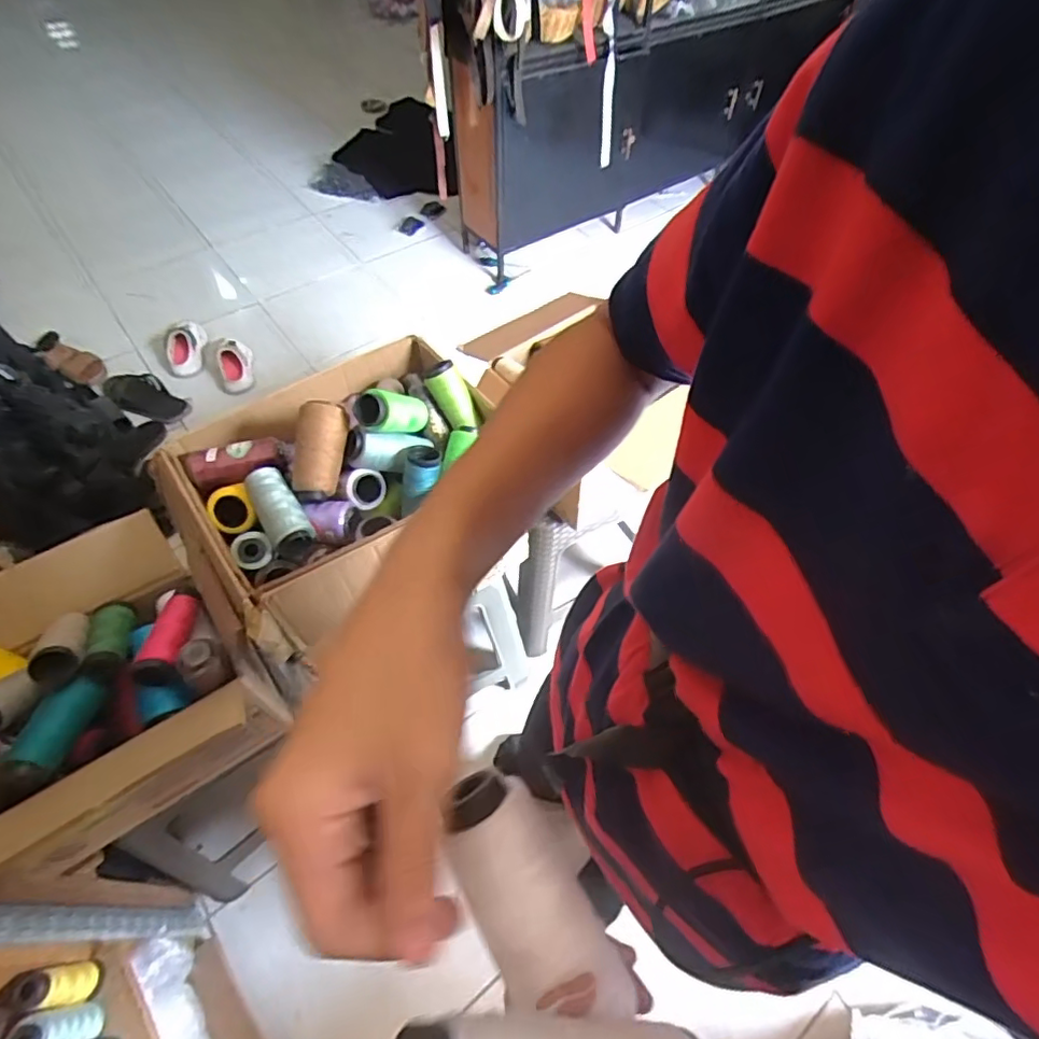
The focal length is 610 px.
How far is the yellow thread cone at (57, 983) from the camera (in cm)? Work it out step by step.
Endpoints: (11, 995), (102, 977)
True size: about 11.0 cm
Size in the image = sqrt((102 - 11)^2 + (995 - 977)^2) = 93 px
Distance from the camera = focal length * true size / size in the image = 610 * 11.0 / 93 = 72.2 cm
